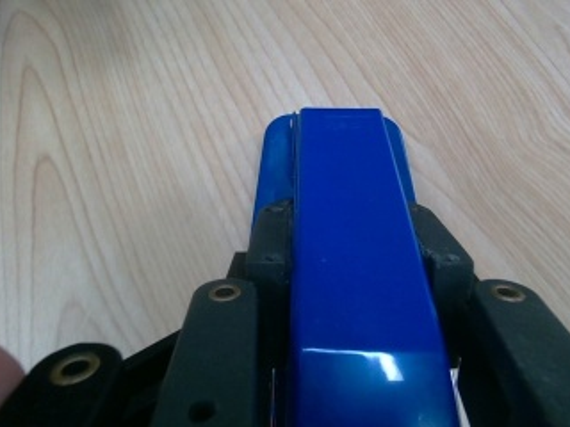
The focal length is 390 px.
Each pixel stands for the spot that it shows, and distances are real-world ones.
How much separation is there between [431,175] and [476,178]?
0.053 feet

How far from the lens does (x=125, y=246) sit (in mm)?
129

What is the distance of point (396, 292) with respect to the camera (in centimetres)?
6.9

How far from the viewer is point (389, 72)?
0.528ft

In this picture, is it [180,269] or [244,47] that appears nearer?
[180,269]

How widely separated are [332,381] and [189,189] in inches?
3.71

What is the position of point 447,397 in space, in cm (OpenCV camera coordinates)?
(2.5, 2.8, 5.7)

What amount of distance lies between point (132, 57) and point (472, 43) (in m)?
0.149

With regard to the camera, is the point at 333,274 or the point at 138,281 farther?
the point at 138,281

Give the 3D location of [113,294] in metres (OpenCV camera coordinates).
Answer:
(-0.052, 0.025, 0.121)

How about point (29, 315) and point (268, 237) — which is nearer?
point (268, 237)

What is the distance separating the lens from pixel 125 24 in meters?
0.180

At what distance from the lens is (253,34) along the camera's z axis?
0.174 metres

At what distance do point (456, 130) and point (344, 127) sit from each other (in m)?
0.063

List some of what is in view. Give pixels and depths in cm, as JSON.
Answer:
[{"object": "glossy blue stapler", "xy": [353, 258], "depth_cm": 7.5}]

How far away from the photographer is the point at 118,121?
15.3cm

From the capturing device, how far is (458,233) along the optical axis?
12.5 centimetres

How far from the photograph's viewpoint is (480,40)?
168 millimetres
